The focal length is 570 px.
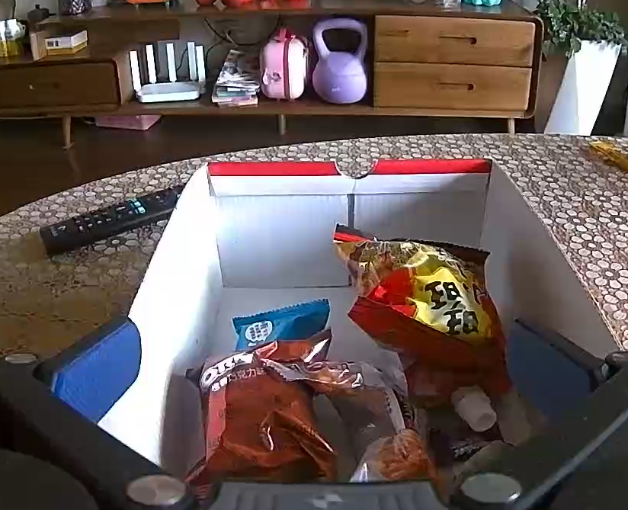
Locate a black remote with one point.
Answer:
(110, 219)

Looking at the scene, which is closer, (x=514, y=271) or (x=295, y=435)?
(x=295, y=435)

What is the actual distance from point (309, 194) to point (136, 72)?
1626mm

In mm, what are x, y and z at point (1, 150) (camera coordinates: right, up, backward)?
(-1163, 356, -1871)

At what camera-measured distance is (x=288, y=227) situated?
40.9 centimetres

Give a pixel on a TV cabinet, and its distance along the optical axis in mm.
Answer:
[217,66], 1832 mm

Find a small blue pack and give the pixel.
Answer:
(277,326)

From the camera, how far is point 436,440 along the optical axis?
30.1cm

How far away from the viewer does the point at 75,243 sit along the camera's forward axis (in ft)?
1.579

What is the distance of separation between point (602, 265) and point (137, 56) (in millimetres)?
1707

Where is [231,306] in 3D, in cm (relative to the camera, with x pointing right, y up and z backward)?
(-6.2, -3.9, -42.5)

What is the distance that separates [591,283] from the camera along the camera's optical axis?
0.430 meters

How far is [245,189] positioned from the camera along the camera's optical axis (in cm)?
39.2

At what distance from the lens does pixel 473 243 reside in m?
0.419

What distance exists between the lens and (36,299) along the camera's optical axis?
428 millimetres

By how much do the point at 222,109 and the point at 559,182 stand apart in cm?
135.2

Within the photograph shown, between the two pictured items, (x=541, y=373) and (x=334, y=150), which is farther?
(x=334, y=150)

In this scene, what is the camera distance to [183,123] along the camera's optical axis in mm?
1993

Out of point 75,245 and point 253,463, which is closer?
point 253,463

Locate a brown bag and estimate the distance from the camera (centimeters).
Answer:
[267,413], 26.0 centimeters

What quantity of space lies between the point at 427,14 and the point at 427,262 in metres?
1.422
